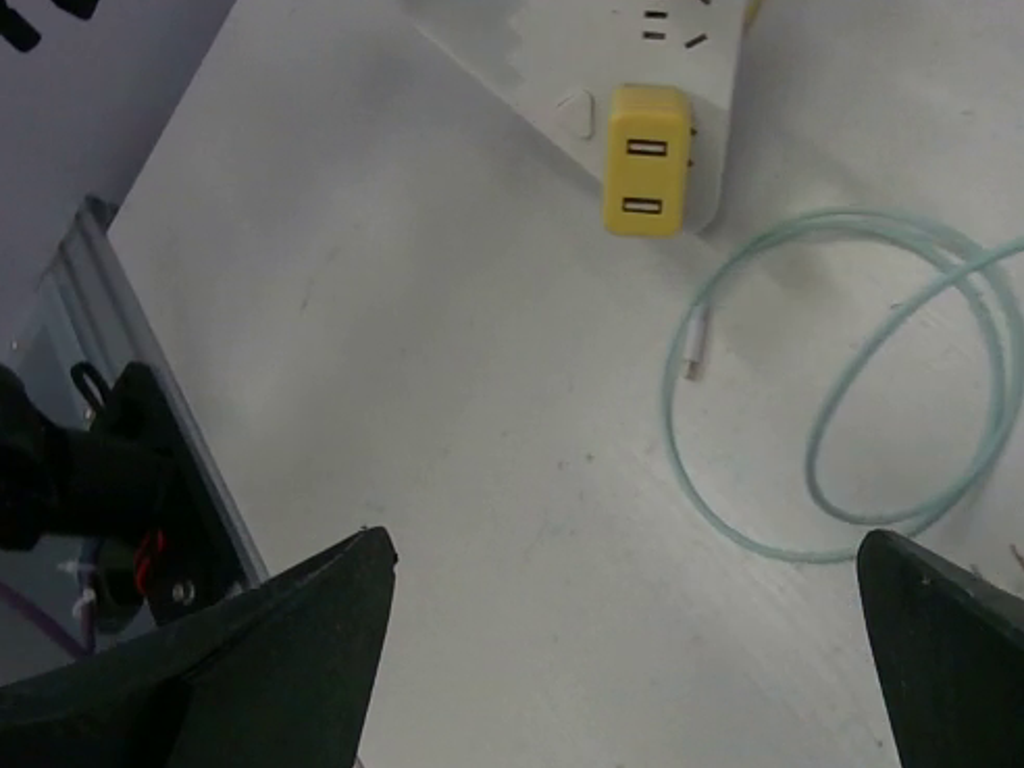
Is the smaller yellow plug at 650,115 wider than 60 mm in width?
no
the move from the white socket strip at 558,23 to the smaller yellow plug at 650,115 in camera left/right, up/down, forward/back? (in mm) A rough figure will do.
29 mm to the right, then 38 mm down, then 20 mm back
